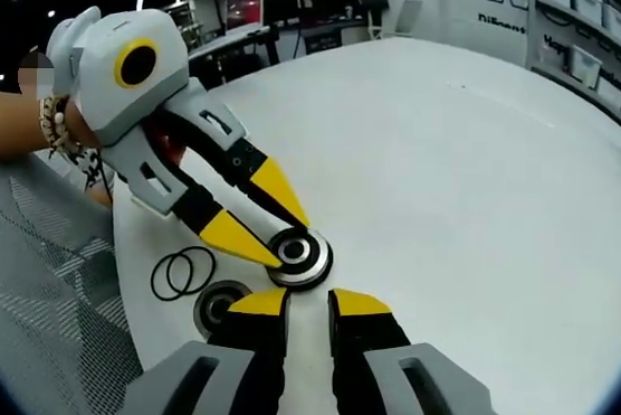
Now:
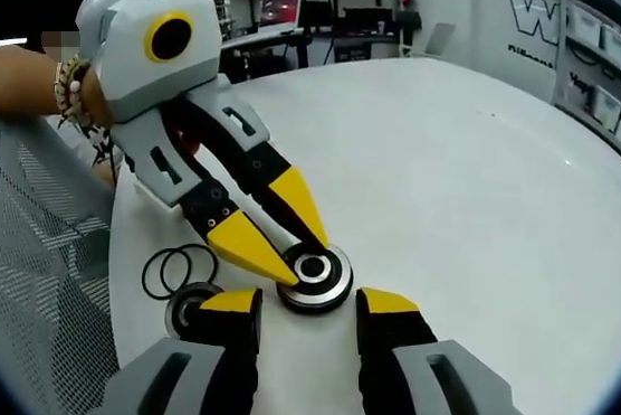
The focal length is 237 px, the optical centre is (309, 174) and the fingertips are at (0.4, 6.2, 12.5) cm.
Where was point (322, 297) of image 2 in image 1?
[304, 275]
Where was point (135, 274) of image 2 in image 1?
[144, 282]
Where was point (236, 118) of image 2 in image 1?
[213, 119]
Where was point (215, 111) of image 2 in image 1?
[192, 116]
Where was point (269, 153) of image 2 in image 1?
[247, 149]
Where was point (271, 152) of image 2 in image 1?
[249, 147]
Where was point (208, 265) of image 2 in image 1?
[207, 263]
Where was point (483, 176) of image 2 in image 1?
[455, 148]
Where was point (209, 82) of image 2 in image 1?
[183, 88]
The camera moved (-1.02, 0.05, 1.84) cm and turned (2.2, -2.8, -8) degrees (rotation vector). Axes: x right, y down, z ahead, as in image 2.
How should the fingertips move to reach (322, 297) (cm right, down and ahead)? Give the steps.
Match in image 1: (304, 275)
Lens distortion: too large to triangulate
Depth by eye ≈ 10.8 cm
Right of the camera ≈ 0.7 cm
Down from the camera ≈ 6.2 cm
From the fingertips = (right, down, depth) − fingertips = (0.7, 6.2, 10.8) − (0.4, 6.2, 12.5) = (0.3, 0.0, -1.7) cm
Would closing now pinch that exact spot? yes
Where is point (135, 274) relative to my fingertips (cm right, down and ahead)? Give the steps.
Match in image 1: (144, 282)
Lens distortion: too large to triangulate
Depth by eye ≈ 13.1 cm
Right of the camera ≈ -13.0 cm
Down from the camera ≈ 7.5 cm
From the fingertips = (right, down, depth) − fingertips = (-13.0, 7.5, 13.1) − (0.4, 6.2, 12.5) = (-13.4, 1.3, 0.6) cm
Would closing now pinch that exact spot? no
